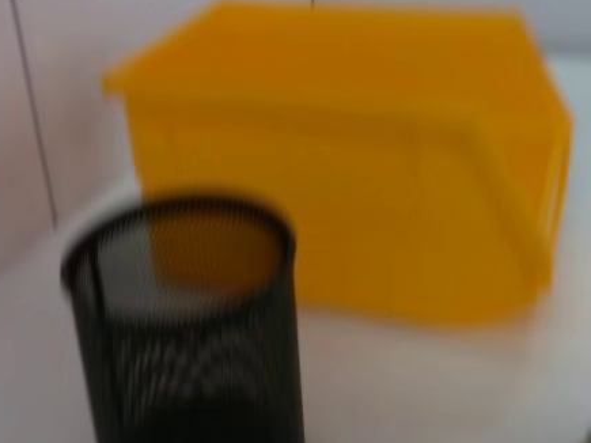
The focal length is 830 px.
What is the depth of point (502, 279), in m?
0.379
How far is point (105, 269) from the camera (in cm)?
31.6
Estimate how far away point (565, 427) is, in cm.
35.2
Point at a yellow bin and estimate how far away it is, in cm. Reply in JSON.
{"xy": [406, 133], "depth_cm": 36.1}
